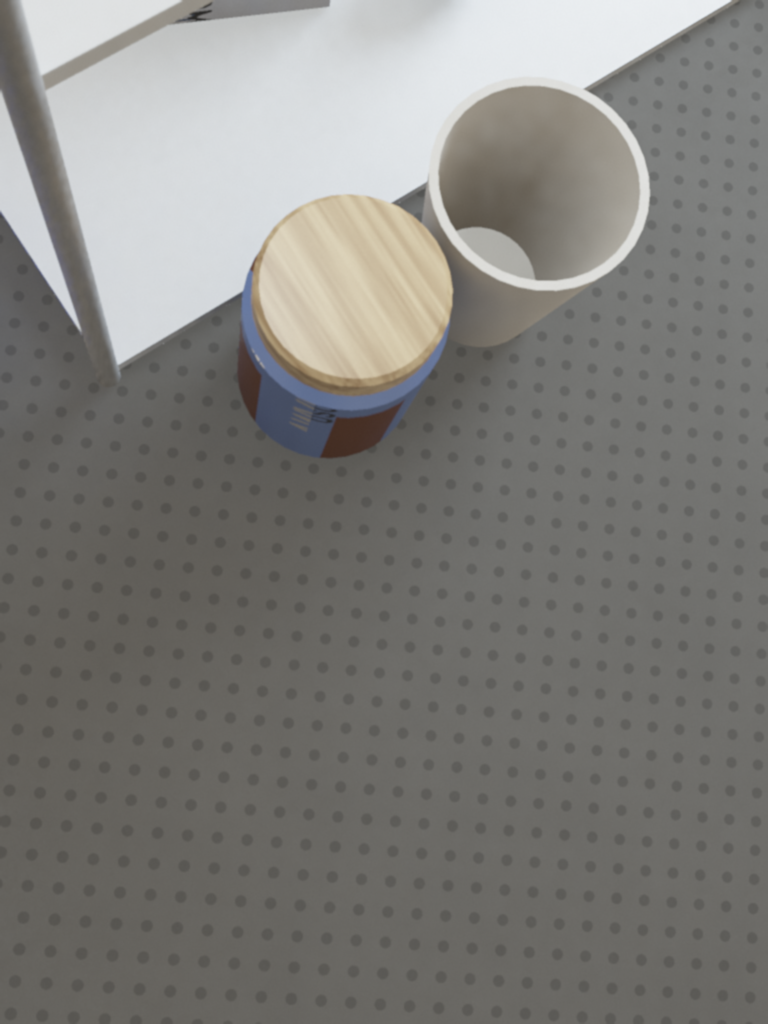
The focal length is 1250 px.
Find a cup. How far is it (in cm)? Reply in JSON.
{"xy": [530, 202], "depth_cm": 46.2}
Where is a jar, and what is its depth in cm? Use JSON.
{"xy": [341, 324], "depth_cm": 37.4}
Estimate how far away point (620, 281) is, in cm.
49.6
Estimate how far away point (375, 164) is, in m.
0.48
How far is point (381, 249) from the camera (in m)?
0.38
